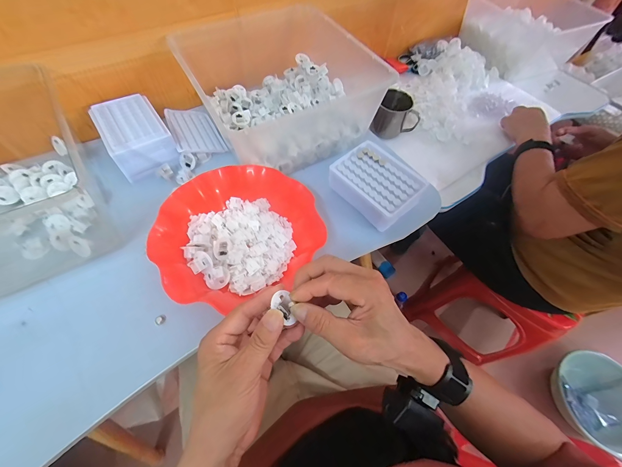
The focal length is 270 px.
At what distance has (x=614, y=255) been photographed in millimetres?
464

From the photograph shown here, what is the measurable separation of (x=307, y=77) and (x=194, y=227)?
15.92 inches

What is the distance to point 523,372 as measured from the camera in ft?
3.691

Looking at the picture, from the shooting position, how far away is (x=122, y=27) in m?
0.439

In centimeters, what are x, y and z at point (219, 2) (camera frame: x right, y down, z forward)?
(-16.3, -41.3, 48.2)

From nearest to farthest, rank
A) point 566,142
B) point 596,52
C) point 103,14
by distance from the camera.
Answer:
1. point 103,14
2. point 566,142
3. point 596,52

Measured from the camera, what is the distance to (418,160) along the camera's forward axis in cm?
60.4

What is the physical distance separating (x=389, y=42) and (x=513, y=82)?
38.1 centimetres

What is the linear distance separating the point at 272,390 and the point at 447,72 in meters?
0.857

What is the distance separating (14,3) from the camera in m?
0.361

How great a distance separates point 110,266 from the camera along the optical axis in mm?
401

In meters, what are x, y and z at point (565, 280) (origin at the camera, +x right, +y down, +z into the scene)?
(0.509, 0.093, 0.539)

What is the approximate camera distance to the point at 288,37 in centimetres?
59.4

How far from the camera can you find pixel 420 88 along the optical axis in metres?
0.672

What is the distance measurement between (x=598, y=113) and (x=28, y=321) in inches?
60.31

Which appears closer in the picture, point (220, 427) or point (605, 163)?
point (220, 427)

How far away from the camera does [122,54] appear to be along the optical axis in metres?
0.465

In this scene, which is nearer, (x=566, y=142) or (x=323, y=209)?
(x=323, y=209)

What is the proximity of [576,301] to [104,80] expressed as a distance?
99.3 centimetres

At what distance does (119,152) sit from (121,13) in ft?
0.719

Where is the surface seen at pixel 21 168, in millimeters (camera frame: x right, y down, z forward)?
(-477, -107, 444)

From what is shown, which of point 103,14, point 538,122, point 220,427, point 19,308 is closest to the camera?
point 220,427

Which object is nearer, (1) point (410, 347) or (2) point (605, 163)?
(1) point (410, 347)
